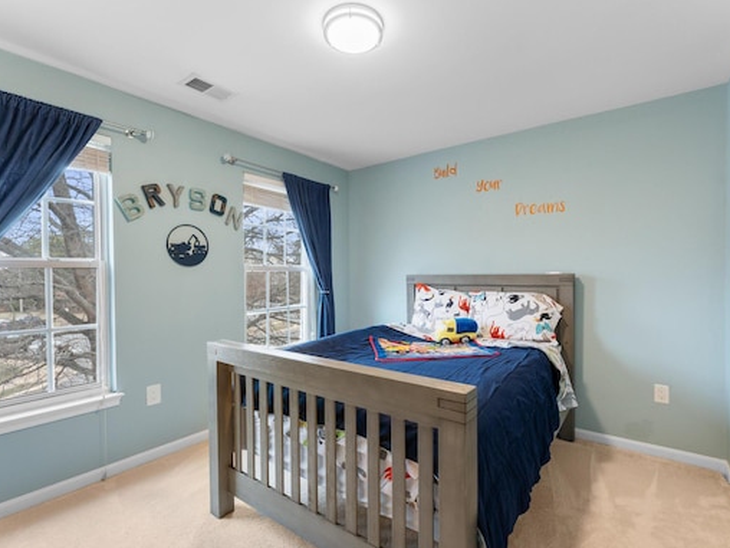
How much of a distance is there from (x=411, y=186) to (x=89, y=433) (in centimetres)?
291

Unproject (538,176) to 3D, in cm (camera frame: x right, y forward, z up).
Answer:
(129, 280, 72)

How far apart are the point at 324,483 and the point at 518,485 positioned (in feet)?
2.43

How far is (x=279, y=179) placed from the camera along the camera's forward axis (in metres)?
3.23

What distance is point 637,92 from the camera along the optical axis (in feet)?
7.48

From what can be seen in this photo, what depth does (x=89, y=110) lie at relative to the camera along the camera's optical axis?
7.09 feet

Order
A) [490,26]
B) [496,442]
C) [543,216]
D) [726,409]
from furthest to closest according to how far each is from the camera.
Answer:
1. [543,216]
2. [726,409]
3. [490,26]
4. [496,442]

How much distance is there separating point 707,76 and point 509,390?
211 centimetres

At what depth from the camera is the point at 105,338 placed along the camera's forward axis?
2261 millimetres

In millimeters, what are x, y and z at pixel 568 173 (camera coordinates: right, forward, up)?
(1449, 2680, 711)

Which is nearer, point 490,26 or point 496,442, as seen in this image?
point 496,442

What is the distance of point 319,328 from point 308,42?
7.74ft

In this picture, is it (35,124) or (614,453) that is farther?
(614,453)

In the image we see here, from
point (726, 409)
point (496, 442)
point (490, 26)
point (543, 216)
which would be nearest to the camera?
point (496, 442)

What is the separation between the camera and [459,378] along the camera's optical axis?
1676 mm

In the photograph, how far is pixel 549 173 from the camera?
9.03 feet

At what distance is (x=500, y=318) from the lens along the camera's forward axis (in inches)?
103

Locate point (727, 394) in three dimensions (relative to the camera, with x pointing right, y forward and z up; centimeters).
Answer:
(207, 211, -69)

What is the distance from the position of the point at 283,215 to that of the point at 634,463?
3.10 m

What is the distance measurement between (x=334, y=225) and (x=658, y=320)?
271 centimetres

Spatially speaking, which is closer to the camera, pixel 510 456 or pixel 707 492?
pixel 510 456

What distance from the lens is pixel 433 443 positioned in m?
1.16

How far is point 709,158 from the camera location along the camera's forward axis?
2202 millimetres
